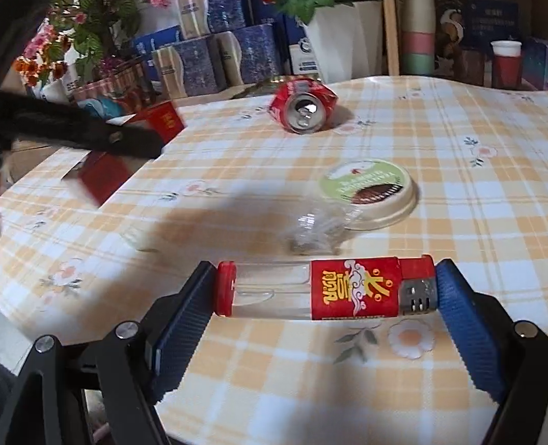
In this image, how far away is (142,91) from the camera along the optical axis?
884 millimetres

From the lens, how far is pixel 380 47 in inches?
21.14

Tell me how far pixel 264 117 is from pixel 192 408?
43.2 cm

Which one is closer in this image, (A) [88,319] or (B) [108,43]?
(A) [88,319]

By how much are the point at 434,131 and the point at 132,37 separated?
114.8cm

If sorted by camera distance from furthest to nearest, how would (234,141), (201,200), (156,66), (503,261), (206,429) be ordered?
(156,66) > (234,141) > (201,200) > (503,261) > (206,429)

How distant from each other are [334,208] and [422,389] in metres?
0.145

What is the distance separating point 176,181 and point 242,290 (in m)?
0.285

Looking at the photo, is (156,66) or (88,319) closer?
(88,319)

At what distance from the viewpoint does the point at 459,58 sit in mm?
501

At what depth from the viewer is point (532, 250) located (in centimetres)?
17.3

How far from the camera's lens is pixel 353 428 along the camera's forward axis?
0.127 metres

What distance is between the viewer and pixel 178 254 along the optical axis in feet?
0.851

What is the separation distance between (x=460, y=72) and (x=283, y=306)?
0.639 metres

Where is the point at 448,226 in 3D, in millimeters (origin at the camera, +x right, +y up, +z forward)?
(131, -6, 216)

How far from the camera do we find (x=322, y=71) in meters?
0.594

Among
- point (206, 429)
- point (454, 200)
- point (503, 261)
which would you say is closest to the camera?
point (206, 429)

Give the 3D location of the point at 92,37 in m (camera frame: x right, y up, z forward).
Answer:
(-0.708, 0.634, 0.894)

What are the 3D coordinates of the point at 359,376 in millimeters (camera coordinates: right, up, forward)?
(41, -81, 149)

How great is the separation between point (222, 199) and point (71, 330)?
190 mm

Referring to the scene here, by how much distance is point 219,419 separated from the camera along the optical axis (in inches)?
5.68

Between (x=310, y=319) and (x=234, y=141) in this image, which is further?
(x=234, y=141)

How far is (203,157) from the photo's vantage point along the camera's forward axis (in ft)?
1.333
